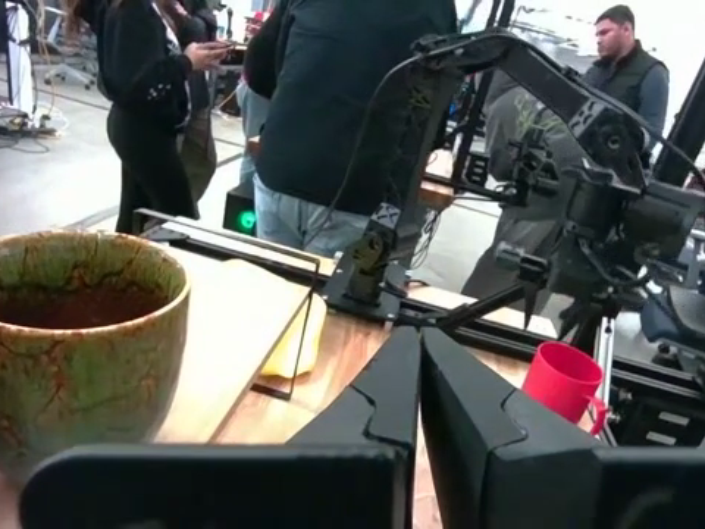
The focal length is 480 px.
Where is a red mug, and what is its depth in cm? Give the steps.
Position in the image: (566, 375)
Opposite edges: (533, 360), (604, 404)
Span in pixels = √((604 - 533)² + (404 - 360)²) = 84 px
Actual span ≈ 10.8 cm
Depth = focal length × actual span / span in pixels = 480 × 10.8 / 84 = 61.7 cm
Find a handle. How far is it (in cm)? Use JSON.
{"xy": [595, 403], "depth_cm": 60.6}
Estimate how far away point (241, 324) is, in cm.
42.9
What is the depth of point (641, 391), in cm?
78.6
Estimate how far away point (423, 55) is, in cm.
62.1
